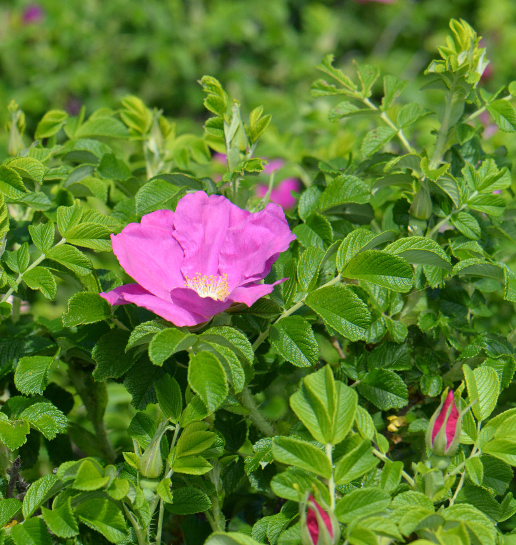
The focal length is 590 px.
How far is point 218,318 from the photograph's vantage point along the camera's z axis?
2.71 ft

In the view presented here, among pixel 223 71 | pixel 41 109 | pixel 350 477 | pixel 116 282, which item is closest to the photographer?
pixel 350 477

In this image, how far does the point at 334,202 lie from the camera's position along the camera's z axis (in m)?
1.02

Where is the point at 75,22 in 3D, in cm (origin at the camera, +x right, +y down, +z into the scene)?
(-100, -137, 324)

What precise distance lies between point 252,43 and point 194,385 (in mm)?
3406

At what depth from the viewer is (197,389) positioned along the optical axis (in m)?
0.69

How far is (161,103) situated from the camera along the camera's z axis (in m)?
3.70

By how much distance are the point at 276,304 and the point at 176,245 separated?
0.62 feet

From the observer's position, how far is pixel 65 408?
1087 mm

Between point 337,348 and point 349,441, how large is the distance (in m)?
0.34

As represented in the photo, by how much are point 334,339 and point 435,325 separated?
198mm

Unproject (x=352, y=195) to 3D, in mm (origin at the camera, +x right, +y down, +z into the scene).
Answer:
(162, -132, 1012)

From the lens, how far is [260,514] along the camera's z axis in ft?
3.70

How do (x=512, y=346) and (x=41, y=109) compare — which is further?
(x=41, y=109)

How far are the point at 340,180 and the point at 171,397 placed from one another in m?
0.47

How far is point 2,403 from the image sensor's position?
103cm

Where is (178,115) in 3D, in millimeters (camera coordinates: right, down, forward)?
(-510, -1005, 3779)

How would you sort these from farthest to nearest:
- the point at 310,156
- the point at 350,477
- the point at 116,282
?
the point at 310,156 → the point at 116,282 → the point at 350,477

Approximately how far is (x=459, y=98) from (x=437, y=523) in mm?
686

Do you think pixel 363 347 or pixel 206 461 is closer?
pixel 206 461

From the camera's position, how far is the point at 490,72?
11.9 feet

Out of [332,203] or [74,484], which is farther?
[332,203]

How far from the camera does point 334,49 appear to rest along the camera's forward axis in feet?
12.6
